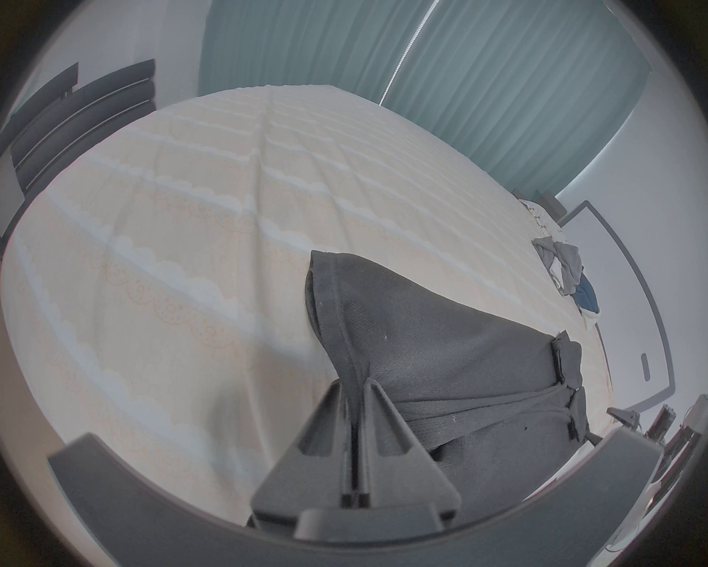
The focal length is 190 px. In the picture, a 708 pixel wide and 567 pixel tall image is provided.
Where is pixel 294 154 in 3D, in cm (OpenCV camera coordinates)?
(-7.3, -16.4, 20.8)

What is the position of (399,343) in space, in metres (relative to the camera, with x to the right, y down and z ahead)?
(0.031, 0.039, 0.121)

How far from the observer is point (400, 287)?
146 millimetres

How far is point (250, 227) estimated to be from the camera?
0.434ft

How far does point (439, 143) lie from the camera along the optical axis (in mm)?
754

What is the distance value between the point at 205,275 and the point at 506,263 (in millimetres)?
426

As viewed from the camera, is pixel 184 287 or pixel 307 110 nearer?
pixel 184 287

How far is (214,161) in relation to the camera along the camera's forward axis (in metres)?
0.156

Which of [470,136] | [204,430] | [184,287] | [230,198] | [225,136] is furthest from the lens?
[470,136]

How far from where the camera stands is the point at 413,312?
0.458ft

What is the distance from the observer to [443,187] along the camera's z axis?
349 millimetres

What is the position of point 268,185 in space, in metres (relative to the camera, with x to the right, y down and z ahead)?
(-0.082, -0.096, 0.164)

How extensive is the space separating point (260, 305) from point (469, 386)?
0.167m

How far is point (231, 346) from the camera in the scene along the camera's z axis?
0.300ft

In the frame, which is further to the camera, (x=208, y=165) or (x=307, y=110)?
(x=307, y=110)

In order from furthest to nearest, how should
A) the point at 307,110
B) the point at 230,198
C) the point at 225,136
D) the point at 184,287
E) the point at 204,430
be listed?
the point at 307,110, the point at 225,136, the point at 230,198, the point at 184,287, the point at 204,430

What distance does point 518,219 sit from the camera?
620 millimetres

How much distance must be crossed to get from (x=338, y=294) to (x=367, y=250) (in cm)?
6.5

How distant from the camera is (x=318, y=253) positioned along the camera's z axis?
0.452 feet

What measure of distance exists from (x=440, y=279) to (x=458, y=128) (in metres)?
1.546

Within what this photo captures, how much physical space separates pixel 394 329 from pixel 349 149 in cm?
29.3

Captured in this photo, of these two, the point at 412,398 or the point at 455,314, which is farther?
the point at 455,314
